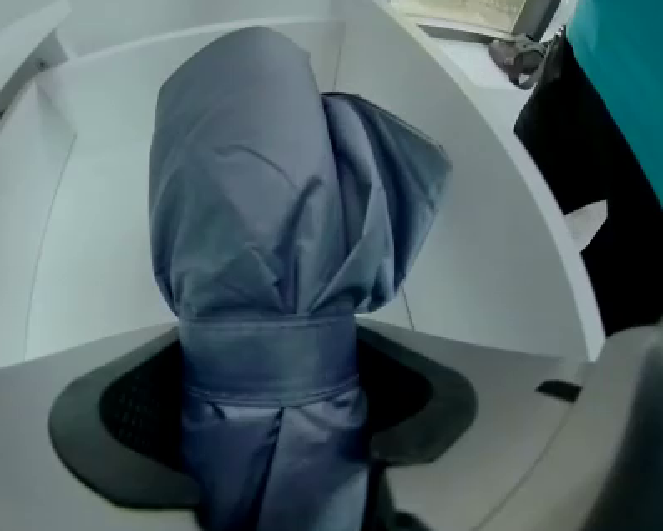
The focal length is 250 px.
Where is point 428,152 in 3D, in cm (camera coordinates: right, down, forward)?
(4.1, -4.4, 9.7)

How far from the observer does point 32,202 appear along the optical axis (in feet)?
0.40

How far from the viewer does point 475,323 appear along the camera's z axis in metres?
0.13

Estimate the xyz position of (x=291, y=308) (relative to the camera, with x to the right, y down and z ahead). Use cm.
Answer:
(-1.2, 1.4, 8.1)

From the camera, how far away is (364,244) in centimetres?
9.3

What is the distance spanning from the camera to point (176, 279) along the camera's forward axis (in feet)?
0.26

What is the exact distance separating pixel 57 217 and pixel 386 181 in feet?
0.88

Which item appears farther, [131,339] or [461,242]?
[461,242]

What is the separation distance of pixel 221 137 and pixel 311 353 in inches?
3.06

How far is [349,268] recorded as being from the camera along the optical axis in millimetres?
91

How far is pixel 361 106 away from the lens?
97mm

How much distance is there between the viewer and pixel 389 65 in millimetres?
123

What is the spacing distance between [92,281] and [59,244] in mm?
56

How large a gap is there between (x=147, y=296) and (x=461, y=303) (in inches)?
7.54

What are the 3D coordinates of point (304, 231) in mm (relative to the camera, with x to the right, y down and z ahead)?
(-8, -11, 79)

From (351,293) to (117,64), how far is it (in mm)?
243

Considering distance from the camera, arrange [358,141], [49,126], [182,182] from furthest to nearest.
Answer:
[49,126] → [358,141] → [182,182]

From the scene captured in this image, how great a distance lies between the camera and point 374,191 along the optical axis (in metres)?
0.10

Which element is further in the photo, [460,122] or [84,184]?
[84,184]

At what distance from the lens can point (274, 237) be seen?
7.5 cm

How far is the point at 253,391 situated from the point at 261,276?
40 millimetres

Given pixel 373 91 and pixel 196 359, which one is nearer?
pixel 196 359

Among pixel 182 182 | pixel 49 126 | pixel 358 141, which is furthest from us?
pixel 49 126
